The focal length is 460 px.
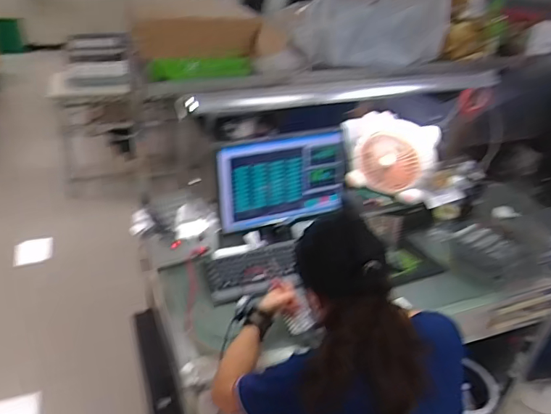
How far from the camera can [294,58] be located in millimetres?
1040

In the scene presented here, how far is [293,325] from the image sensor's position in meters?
1.147

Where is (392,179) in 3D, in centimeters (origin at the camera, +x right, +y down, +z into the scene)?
(36.4, -8.7, 147.3)

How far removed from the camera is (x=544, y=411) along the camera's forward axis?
1.790 m

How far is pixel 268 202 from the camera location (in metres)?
1.427

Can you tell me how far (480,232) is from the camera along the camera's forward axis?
1395 millimetres

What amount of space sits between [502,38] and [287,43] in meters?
0.632

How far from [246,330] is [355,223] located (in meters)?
0.386

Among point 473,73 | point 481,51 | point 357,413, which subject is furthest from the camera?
point 473,73

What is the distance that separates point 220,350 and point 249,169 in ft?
1.723

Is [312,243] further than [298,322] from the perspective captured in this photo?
No

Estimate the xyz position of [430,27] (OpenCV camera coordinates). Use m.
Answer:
(0.342, -0.398, 1.052)

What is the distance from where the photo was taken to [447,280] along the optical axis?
62.95 inches

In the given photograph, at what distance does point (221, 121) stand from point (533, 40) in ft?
5.726

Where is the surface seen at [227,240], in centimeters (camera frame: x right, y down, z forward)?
(-15.3, 10.7, 145.3)

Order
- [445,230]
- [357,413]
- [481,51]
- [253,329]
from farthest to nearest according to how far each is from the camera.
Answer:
[445,230] → [481,51] → [253,329] → [357,413]

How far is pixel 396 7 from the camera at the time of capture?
110.2 centimetres

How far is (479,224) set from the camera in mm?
1731

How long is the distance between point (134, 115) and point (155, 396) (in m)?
0.840

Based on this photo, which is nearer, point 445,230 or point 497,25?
point 497,25

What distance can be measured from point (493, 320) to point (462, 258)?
0.266m

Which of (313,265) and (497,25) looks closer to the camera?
(313,265)

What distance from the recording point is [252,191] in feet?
4.518
